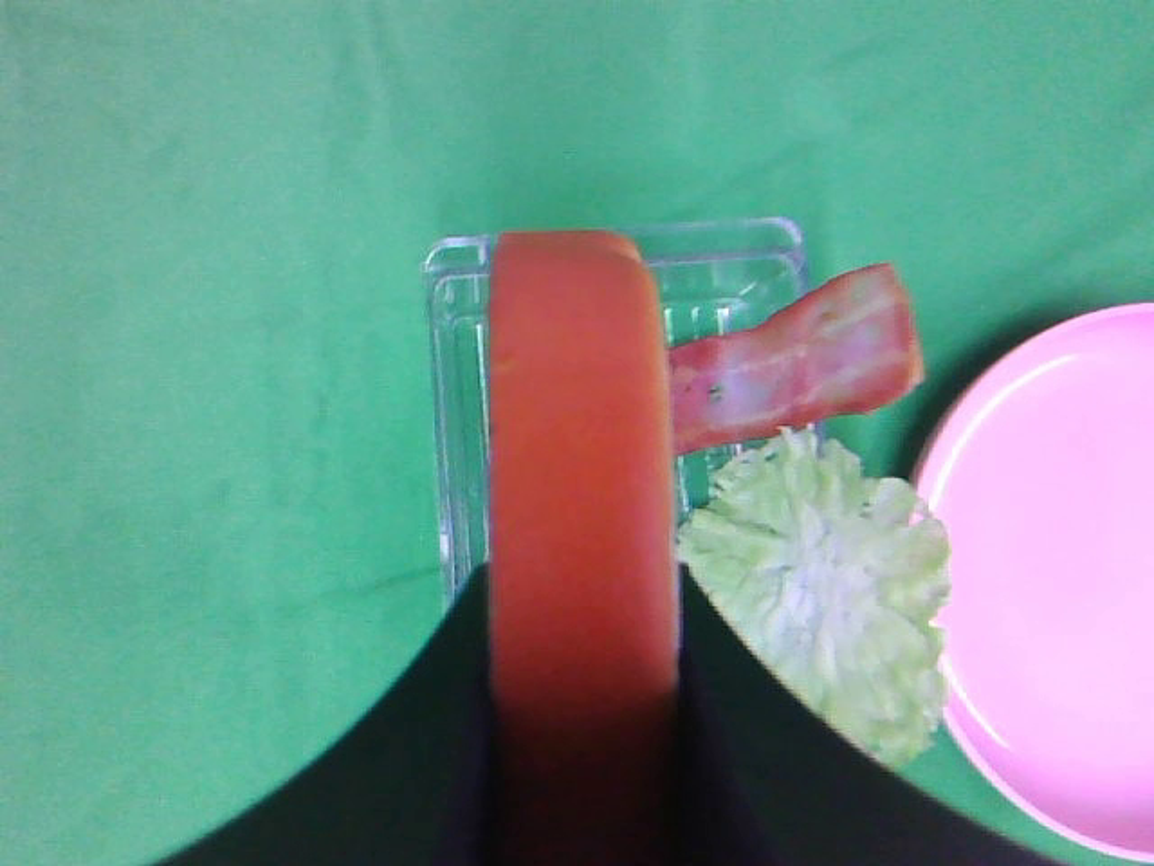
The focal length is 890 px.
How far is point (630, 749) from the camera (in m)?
0.08
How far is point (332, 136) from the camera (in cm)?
34.5
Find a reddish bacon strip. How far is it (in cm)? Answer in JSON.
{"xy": [839, 352], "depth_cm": 28.9}
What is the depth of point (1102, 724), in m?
0.36
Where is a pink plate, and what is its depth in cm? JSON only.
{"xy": [1035, 473], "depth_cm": 35.5}
